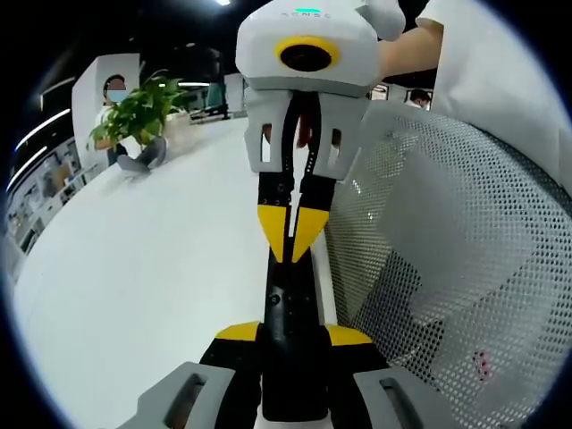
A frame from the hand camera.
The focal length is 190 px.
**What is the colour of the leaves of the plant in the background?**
Green

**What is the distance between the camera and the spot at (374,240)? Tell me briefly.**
174 millimeters.

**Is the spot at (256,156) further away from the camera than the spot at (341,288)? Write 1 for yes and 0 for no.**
0

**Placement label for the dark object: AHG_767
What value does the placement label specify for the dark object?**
The placement label specifies AHG_767.

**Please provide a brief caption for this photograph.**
Two grippers beside a mesh basket

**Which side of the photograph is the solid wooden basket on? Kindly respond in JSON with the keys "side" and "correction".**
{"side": "right", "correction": "The basket is made of mesh rather than solid wood."}

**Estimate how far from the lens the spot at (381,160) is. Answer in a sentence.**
I'd estimate 185 millimeters.

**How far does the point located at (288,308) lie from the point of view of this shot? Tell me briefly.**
Somewhere near 111 millimeters.

